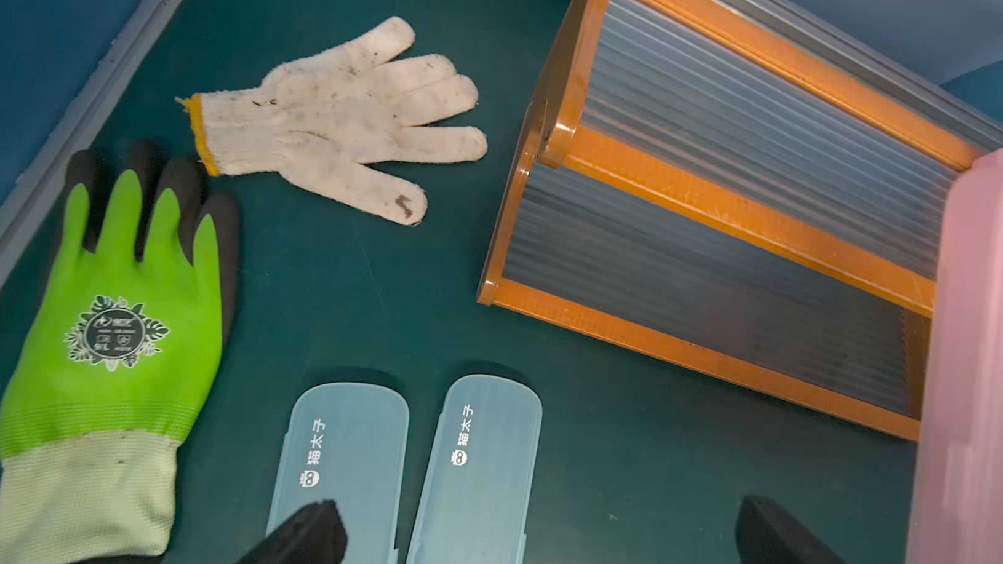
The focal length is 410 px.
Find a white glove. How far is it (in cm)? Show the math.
Location: (340, 109)
Endpoints: (312, 56), (373, 213)
Size in the image = √((373 - 312)² + (213 - 56)²) = 168 px
Physical size ≈ 13.1 cm
Depth = focal length × physical size / size in the image = 410 × 13.1 / 168 = 32.0 cm
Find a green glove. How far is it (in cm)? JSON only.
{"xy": [111, 384], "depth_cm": 24.1}
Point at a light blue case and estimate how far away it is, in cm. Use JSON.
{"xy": [348, 422], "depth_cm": 27.3}
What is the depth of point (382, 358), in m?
0.299
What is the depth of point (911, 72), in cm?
43.5
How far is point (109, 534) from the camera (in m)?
0.225
